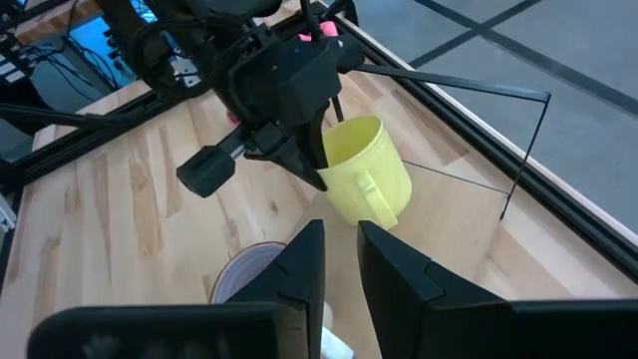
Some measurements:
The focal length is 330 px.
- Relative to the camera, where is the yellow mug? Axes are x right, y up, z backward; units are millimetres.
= (43, 0, -285)
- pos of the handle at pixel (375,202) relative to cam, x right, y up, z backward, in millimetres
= (53, -22, -296)
